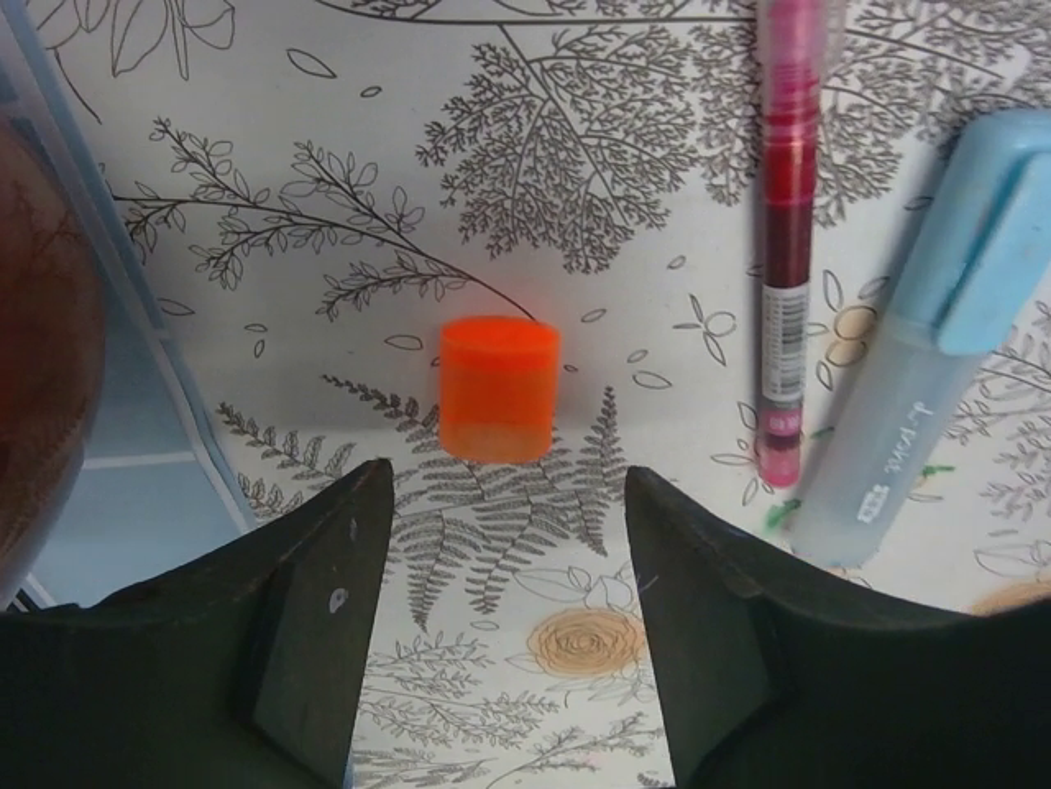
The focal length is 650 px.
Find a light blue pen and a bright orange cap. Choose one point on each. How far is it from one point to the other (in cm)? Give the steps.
Light blue pen: at (979, 255), depth ≈ 12.2 cm
Bright orange cap: at (498, 393), depth ≈ 14.1 cm
Difference across the image ≈ 9.6 cm
Depth difference = 14.1 - 12.2 = 1.9 cm
Distance = sqrt(difference across the image^2 + depth difference^2) = sqrt(9.6^2 + 1.9^2) = 9.8 cm
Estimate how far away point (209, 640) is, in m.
0.061
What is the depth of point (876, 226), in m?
0.135
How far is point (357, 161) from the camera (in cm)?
12.6
